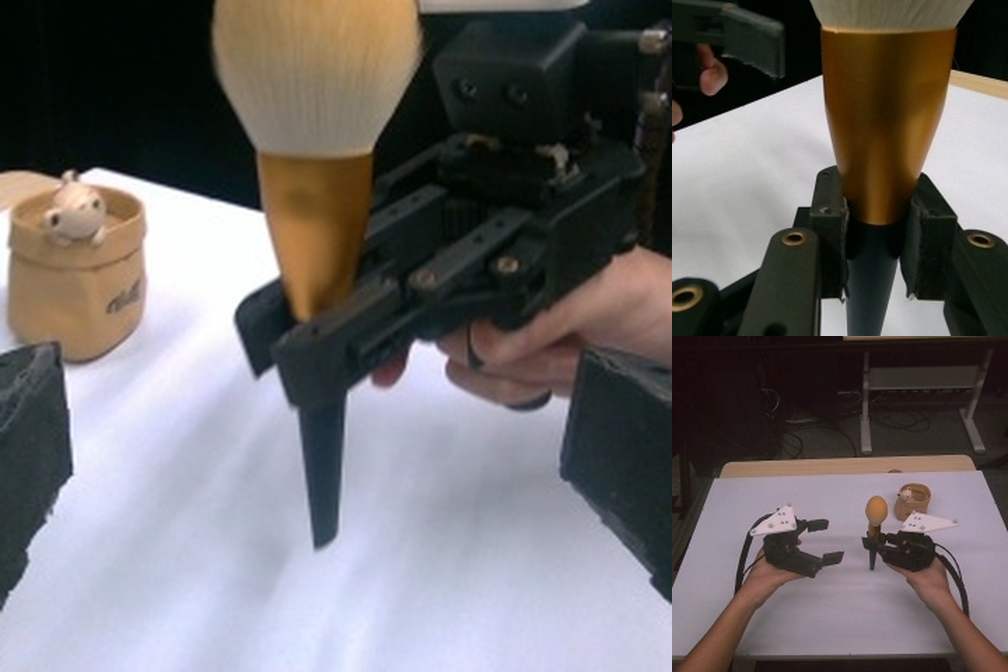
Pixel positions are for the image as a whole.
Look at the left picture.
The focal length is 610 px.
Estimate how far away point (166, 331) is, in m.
0.385
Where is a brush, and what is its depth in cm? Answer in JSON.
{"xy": [314, 239], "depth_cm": 15.9}
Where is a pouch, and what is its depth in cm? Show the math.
Location: (74, 281)
Endpoints: (10, 267), (144, 267)
Span in pixels = 144 - 10 = 134 px
Actual span ~ 7.3 cm
Depth = focal length * actual span / span in pixels = 610 * 7.3 / 134 = 33.2 cm
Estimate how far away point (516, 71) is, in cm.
17.9
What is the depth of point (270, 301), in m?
0.180
